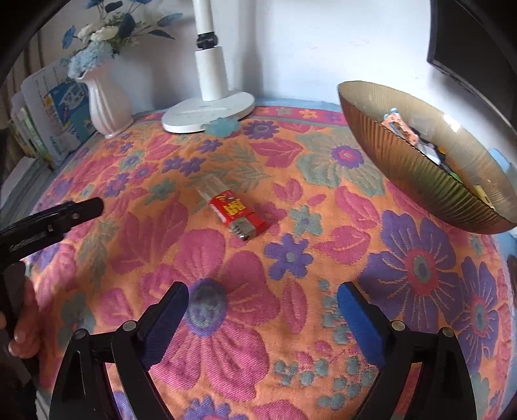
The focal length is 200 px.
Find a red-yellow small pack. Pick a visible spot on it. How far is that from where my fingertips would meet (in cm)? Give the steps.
Where the fingertips would meet: pixel (262, 283), depth ≈ 12.9 cm
Red-yellow small pack: pixel (234, 213), depth ≈ 14.4 cm
Ahead = object depth - fingertip depth = 14.4 - 12.9 = 1.5 cm
Right of the fingertips ≈ -2.0 cm
Down from the fingertips ≈ -4.8 cm
Total distance = √(ahead² + right² + down²) = √(1.5² + (-2.0)² + (-4.8)²) = 5.4 cm
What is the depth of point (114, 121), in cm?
27.0
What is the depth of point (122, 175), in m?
0.204
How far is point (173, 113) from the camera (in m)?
0.272
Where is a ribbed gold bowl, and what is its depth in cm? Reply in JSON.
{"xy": [365, 101], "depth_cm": 21.0}
